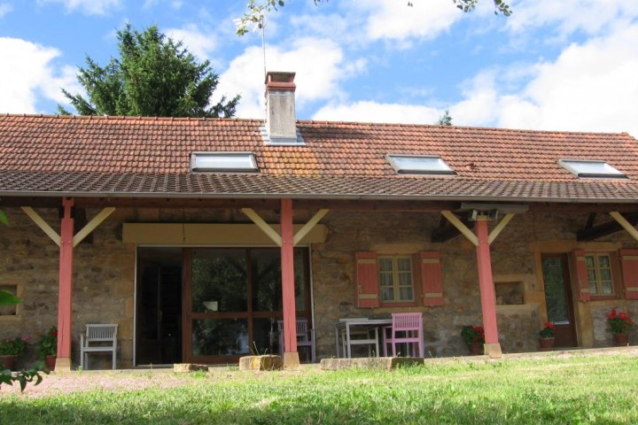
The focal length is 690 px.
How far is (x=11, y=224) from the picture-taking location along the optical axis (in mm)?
10016

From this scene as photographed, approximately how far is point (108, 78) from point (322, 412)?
18.5 m

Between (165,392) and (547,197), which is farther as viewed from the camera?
(547,197)

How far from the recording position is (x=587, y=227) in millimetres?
11656

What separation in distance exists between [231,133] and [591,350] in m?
6.71

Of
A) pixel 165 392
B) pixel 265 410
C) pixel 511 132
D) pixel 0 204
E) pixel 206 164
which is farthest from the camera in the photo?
pixel 511 132

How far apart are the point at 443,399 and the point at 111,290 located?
6.62m

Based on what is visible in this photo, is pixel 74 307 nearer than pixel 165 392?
No

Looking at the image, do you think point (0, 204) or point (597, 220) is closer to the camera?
point (0, 204)

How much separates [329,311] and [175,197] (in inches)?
136

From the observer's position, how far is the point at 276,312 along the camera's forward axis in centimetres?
1074

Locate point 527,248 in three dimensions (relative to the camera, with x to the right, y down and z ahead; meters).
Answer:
(3.49, 0.60, 11.55)

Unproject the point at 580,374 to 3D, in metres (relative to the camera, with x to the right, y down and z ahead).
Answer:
(2.36, 1.46, 6.23)

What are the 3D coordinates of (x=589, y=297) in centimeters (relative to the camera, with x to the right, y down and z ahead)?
(452, 143, 1155)

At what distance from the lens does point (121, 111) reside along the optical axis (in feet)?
64.8

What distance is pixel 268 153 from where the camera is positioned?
11148 millimetres

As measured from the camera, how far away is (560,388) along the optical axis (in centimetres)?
525

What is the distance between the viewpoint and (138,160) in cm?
1043

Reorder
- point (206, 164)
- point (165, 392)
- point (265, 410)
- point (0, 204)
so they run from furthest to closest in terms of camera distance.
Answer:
point (206, 164)
point (0, 204)
point (165, 392)
point (265, 410)

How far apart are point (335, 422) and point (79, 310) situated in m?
6.87

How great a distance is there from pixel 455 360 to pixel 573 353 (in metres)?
1.80

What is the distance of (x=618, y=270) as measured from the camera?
11.8 m

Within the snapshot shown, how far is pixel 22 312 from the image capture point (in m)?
9.74
